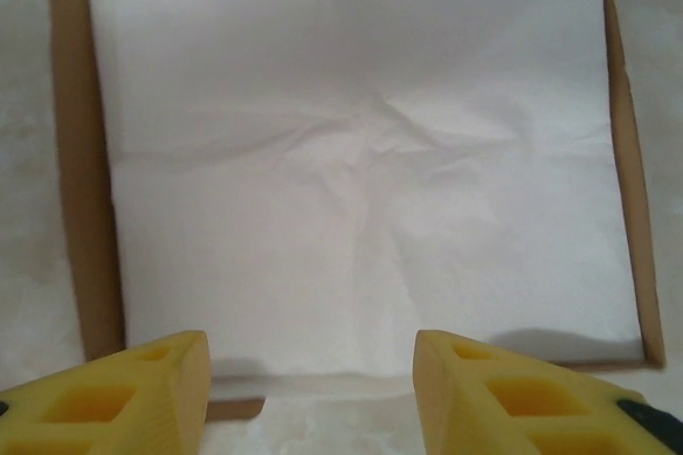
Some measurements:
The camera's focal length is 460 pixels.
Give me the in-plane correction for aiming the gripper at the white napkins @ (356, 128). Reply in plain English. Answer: The offset is 18 millimeters right and 12 millimeters up.
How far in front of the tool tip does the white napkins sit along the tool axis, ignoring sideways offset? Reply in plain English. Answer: 103 millimeters forward.
